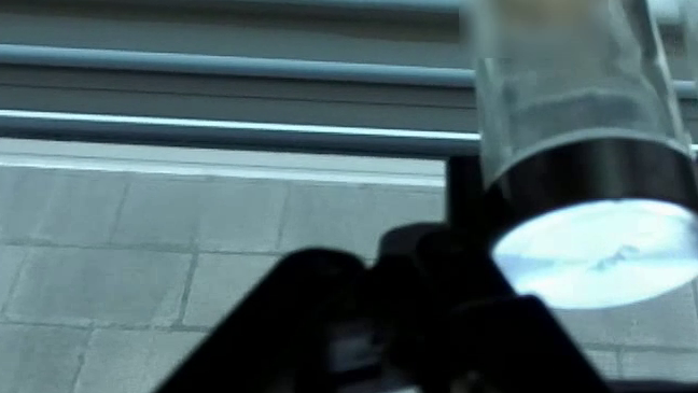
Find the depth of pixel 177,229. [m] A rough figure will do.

0.45

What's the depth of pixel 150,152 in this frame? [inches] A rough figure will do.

16

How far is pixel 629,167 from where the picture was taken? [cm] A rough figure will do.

14

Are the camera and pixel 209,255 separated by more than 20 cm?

Yes.

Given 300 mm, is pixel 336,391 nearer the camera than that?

Yes.

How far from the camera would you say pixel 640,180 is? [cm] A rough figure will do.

13

